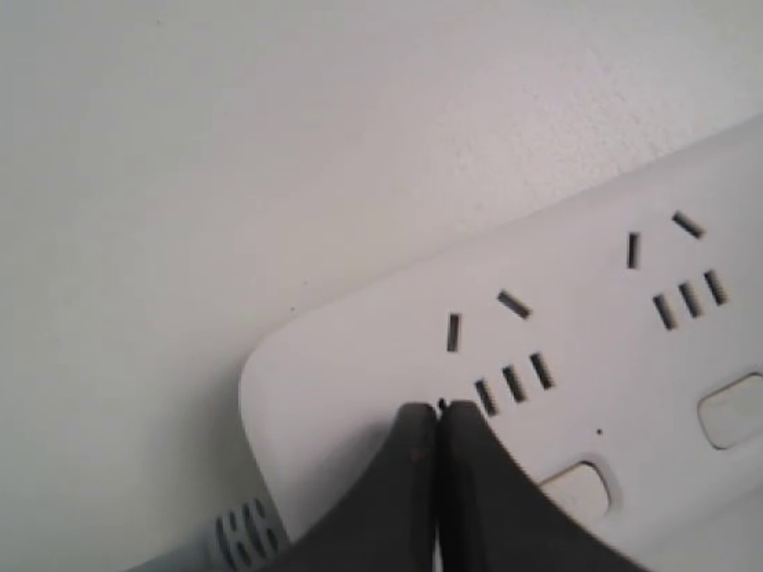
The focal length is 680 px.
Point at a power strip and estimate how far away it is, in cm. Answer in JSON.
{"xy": [654, 336], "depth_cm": 14.1}
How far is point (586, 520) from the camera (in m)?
0.135
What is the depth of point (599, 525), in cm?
13.5
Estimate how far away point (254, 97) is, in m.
0.159
